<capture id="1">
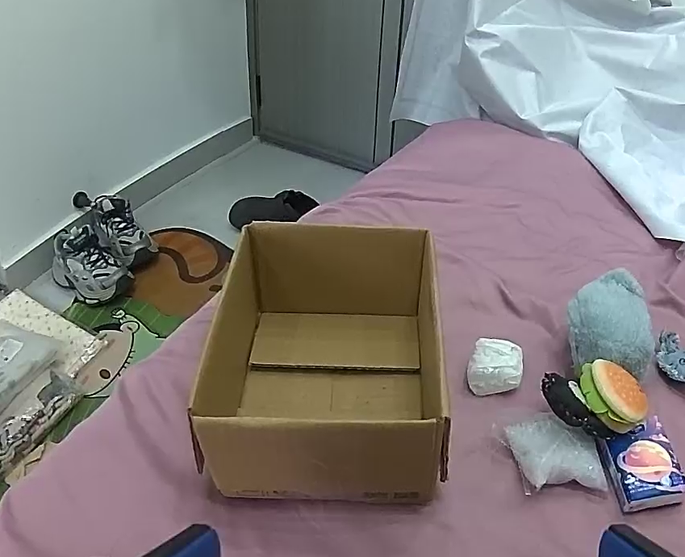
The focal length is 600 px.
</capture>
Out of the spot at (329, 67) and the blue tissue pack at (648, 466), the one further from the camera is the spot at (329, 67).
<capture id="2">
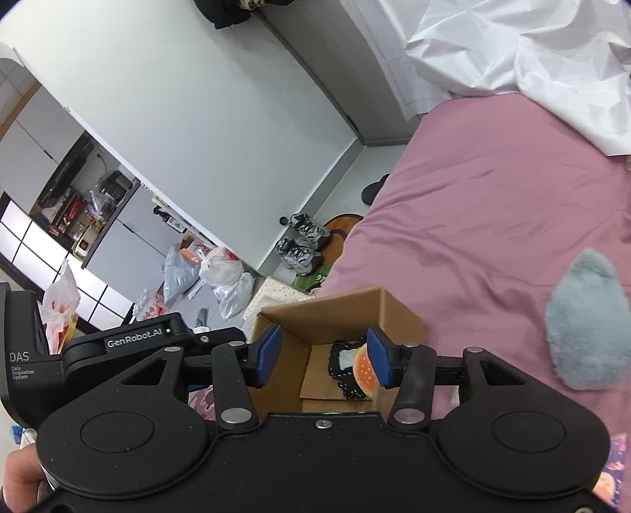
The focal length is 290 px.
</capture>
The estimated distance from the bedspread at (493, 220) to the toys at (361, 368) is twenty-one centimetres.
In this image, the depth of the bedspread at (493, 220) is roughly twenty-nine centimetres.
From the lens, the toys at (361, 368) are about twenty-five centimetres away.
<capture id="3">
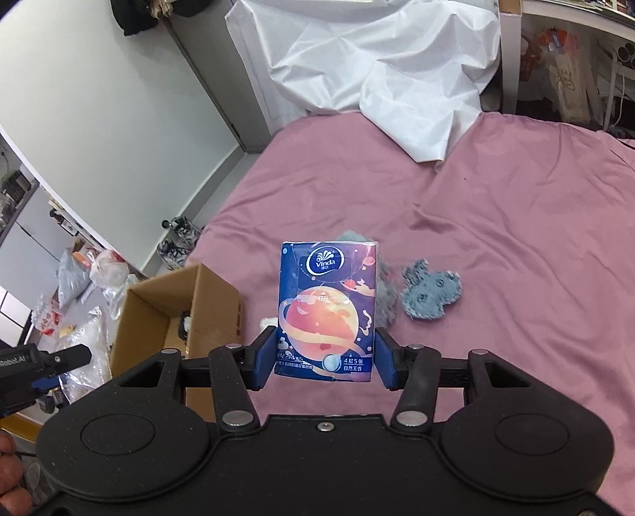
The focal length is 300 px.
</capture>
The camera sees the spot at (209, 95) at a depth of one hundred thirty-one centimetres.
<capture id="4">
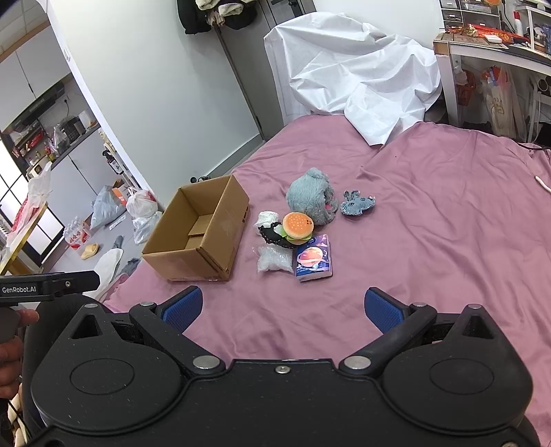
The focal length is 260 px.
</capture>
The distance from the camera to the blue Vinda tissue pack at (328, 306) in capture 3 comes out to thirteen centimetres.
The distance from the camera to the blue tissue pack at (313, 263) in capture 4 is thirty-seven centimetres.
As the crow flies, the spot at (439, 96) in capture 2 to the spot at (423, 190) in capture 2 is thirty-three centimetres.
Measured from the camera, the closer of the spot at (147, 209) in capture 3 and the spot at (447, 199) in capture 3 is the spot at (447, 199) in capture 3.
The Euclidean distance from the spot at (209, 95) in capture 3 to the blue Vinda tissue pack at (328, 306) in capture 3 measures one hundred sixty-two centimetres.
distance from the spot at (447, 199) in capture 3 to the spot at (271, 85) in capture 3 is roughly sixty centimetres
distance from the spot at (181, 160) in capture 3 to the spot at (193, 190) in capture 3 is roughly eighteen centimetres
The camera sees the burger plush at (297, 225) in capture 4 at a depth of thirty-nine centimetres.
